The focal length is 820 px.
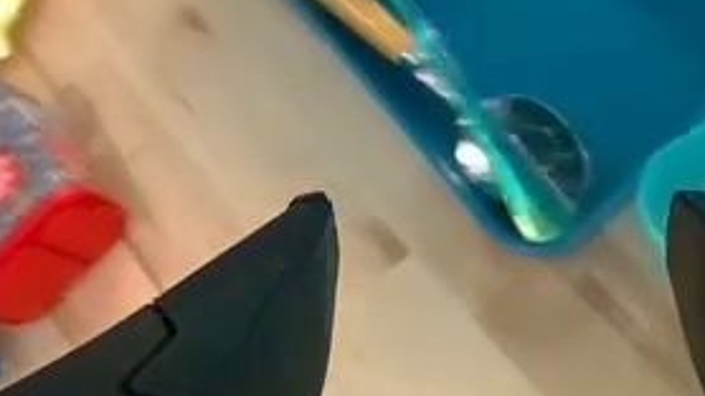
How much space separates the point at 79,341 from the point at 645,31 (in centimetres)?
26.4

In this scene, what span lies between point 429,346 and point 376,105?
101 mm

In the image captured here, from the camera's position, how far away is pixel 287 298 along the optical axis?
83mm

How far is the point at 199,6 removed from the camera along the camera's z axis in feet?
1.280

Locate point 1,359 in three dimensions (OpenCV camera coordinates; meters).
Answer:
(-0.145, 0.065, 0.371)

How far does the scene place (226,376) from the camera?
6.9 cm

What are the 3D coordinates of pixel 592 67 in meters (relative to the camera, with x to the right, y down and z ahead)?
(0.097, -0.053, 0.324)

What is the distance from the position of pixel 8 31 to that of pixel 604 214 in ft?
0.981

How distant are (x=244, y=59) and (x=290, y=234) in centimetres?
29.0

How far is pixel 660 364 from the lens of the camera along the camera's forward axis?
0.290 metres

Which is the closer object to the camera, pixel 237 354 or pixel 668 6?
pixel 237 354

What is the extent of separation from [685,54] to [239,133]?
189 millimetres

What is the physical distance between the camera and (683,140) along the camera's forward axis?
0.237m

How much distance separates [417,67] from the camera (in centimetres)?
33.7

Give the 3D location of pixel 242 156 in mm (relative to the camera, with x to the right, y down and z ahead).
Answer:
(-46, -19, 362)

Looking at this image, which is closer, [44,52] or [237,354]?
[237,354]

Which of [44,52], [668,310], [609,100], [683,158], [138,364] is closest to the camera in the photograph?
[138,364]

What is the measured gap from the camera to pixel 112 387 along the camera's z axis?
0.065 m

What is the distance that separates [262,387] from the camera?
0.078 m

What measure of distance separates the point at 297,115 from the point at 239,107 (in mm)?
28

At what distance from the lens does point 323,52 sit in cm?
36.3

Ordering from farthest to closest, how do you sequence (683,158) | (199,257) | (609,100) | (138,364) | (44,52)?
(44,52) → (199,257) → (609,100) → (683,158) → (138,364)

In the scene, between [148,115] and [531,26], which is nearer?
[531,26]
